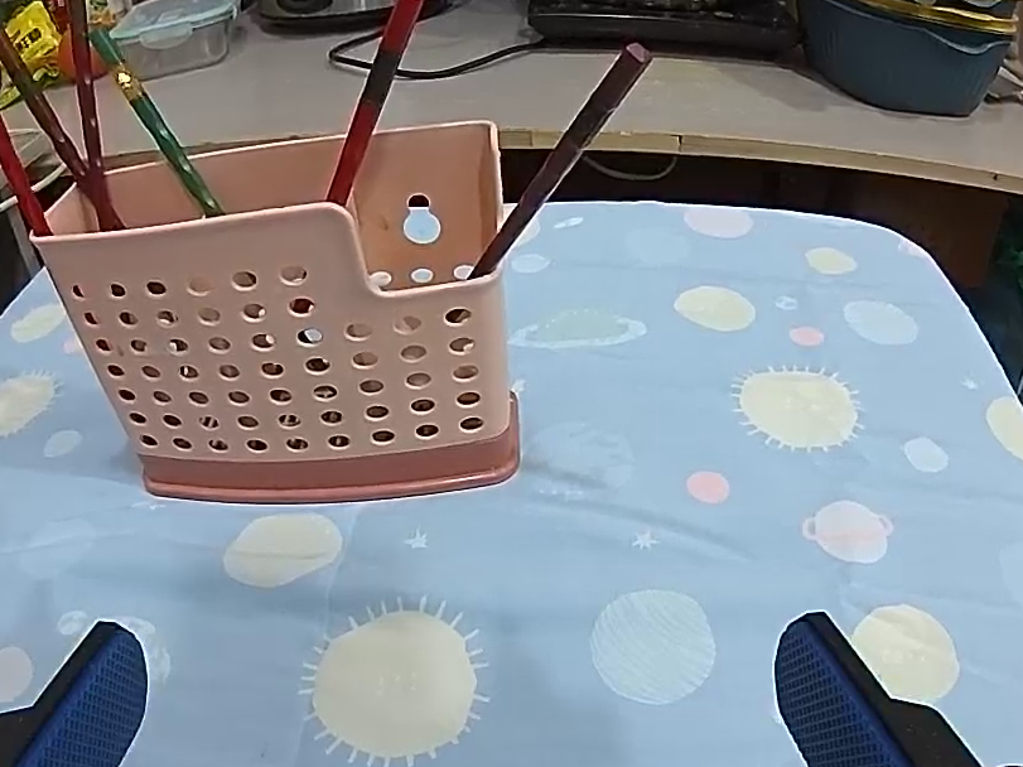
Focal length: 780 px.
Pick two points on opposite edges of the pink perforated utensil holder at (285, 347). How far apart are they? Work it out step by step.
Real size ≈ 16.0 cm
Edge pixels: (261, 145), (295, 501)
Apparent size = √((295 − 261)² + (501 − 145)²) = 358 px
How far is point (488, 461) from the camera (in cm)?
34.9
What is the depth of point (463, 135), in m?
0.30
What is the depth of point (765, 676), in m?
0.26
